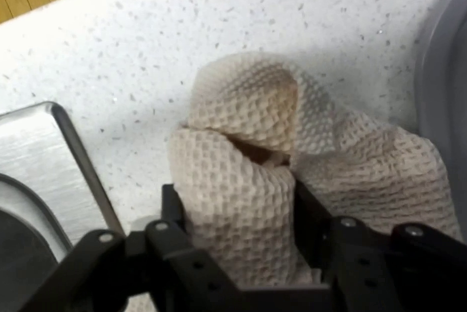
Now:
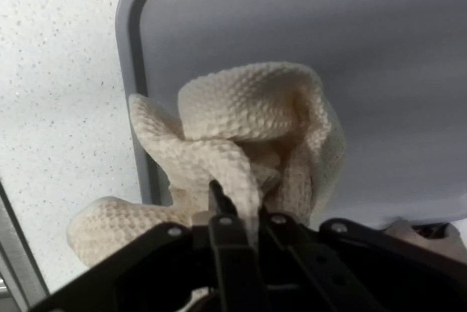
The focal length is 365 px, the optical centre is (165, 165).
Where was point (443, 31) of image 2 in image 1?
out of view
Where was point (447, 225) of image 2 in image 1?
out of view
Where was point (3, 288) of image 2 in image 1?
out of view
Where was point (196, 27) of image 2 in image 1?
out of view
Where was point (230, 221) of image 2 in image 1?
on the gripper
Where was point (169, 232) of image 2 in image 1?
on the gripper
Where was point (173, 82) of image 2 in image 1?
out of view
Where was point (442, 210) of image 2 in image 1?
out of view
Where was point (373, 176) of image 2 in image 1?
out of view
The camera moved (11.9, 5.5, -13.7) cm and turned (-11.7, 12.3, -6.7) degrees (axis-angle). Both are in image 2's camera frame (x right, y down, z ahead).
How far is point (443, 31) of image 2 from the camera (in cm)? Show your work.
Match in image 1: out of view, so can't triangulate
Estimated depth ~ 33.5 cm
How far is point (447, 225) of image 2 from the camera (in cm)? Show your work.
Match in image 1: out of view, so can't triangulate
Estimated depth ~ 43.1 cm
